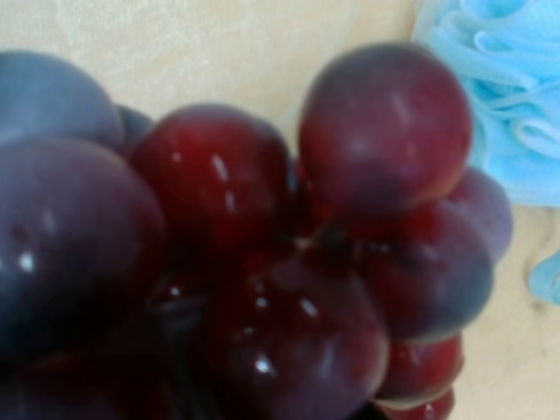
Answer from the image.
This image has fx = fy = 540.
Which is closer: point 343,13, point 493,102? point 493,102
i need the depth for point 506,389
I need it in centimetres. approximately 25.2 centimeters
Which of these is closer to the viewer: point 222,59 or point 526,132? point 526,132
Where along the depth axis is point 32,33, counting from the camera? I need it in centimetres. approximately 27.1 centimeters
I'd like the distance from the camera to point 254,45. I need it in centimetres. approximately 27.2 centimeters
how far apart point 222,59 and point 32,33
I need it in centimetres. approximately 9.6 centimeters
